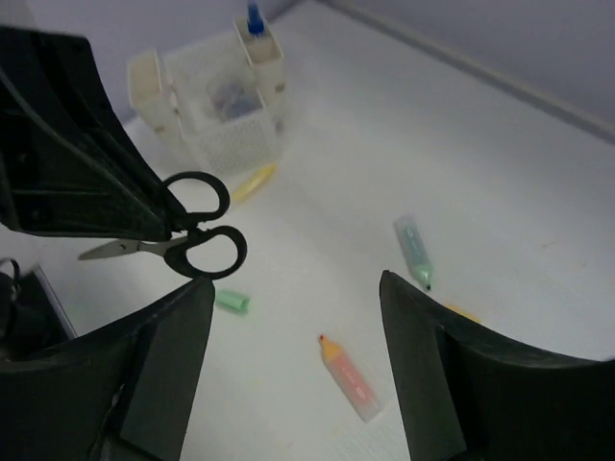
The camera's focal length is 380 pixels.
Input: How wide does the orange marker at (344, 372) measure? Use centimeters. Leave out the unit.
Output: 2.5
Input: how long is the thing, the orange marker at (344, 372)
Use centimeters. Leave out the unit.
Output: 10.0
Input: What distance is the green marker at (415, 254) from the camera at? Use centimeters. Leave out the unit.
Output: 46.9
Input: Distance from the orange marker at (344, 372) to the green marker at (415, 254)? Use centimeters. Leave out the unit.
Output: 16.6
